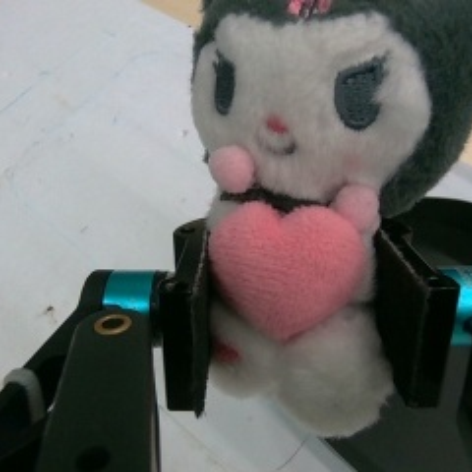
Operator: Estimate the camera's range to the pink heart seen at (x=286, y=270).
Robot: 80 mm
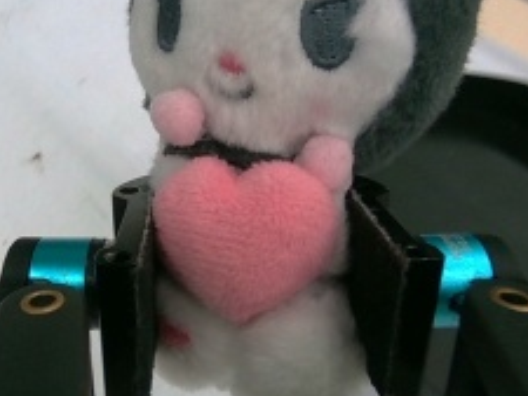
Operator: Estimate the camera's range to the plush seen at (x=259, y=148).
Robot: 85 mm
